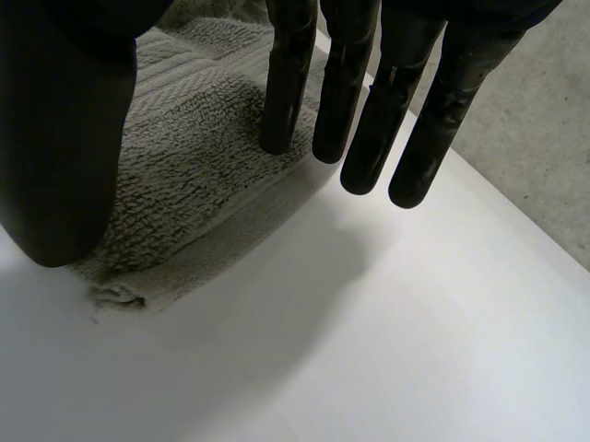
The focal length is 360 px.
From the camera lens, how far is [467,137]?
54.0cm

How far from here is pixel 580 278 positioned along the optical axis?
448 millimetres

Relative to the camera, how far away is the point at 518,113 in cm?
49.8

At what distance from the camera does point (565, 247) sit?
1.646 ft

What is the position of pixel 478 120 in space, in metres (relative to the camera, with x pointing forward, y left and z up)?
(0.527, -0.273, 0.143)

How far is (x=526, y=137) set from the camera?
50.0cm

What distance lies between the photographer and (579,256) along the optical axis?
0.495 metres

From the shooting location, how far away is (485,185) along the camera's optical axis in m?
0.503

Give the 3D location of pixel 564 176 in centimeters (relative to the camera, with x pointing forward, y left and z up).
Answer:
(48.5, -36.8, 5.6)

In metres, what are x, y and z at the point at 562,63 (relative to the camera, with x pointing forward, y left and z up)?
(0.462, -0.348, 0.198)

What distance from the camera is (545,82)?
47.5cm

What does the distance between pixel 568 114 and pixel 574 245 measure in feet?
0.581

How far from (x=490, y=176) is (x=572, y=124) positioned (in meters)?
0.114

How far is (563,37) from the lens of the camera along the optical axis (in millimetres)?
455

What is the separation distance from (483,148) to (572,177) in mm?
117
